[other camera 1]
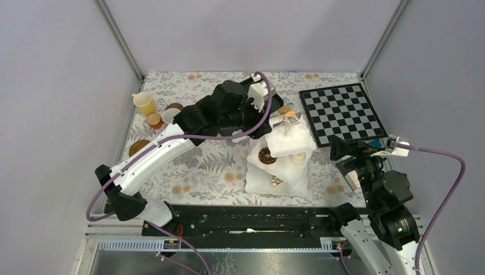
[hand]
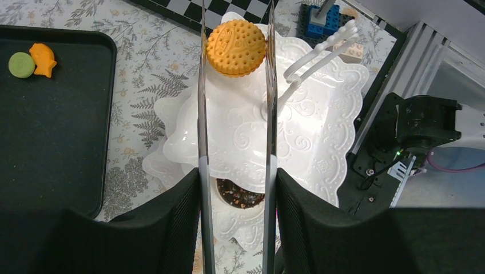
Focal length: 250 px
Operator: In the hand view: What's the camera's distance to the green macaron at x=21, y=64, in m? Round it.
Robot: 0.43 m
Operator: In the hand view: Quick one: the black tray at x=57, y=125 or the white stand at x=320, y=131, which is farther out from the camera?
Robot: The black tray
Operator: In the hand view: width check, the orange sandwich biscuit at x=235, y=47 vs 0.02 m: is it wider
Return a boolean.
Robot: True
